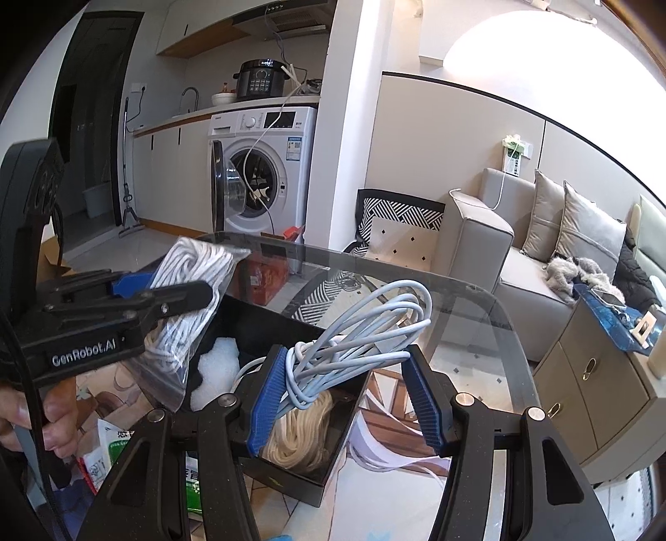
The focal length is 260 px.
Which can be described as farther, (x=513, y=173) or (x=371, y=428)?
(x=513, y=173)

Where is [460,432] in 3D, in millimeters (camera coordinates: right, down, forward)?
(34, 43, 62)

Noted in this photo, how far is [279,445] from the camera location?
16.1 cm

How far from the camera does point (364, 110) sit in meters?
1.07

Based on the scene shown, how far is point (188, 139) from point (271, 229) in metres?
0.92

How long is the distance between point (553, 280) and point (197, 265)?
1100 mm

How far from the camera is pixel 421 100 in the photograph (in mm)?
1149

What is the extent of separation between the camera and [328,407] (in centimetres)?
19.0

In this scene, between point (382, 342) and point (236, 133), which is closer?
point (382, 342)

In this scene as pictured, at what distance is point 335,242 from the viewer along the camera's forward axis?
1283 millimetres

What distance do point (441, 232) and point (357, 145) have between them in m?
0.64

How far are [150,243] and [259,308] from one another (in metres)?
1.89

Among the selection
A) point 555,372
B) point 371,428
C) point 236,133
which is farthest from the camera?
point 236,133

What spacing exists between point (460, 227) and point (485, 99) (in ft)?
3.41

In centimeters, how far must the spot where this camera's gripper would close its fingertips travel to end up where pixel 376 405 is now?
12.9

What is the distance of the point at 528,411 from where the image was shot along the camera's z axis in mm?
60

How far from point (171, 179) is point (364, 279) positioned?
173.5cm

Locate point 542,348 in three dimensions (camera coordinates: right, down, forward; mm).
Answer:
(822, 249, 812)

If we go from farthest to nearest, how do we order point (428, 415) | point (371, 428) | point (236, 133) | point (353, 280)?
point (236, 133) → point (353, 280) → point (371, 428) → point (428, 415)

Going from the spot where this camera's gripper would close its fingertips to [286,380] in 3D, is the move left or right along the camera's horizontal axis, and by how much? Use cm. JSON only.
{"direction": "left", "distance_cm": 2.7}

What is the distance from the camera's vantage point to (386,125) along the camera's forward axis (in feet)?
4.25

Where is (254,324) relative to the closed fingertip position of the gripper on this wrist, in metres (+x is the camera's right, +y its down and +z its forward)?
(-0.086, -0.003, 0.097)

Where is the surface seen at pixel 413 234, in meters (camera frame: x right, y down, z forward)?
(0.430, -0.339, 1.557)

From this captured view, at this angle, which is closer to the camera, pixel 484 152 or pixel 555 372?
pixel 555 372

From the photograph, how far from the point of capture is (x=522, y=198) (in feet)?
3.62

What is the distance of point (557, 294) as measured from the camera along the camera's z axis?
28.63 inches

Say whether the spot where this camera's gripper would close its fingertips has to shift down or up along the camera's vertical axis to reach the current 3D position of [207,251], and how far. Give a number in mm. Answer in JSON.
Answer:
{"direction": "up", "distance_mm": 62}
